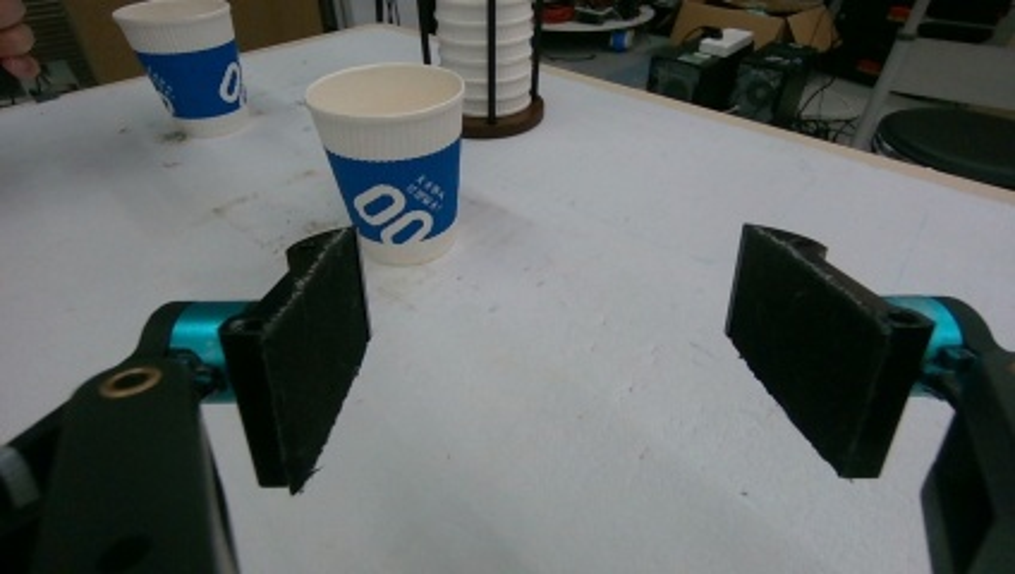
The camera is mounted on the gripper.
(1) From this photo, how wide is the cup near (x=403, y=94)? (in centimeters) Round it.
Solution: 6
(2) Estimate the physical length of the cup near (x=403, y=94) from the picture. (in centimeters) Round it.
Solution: 11
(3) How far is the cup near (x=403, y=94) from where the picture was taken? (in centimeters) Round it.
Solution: 29
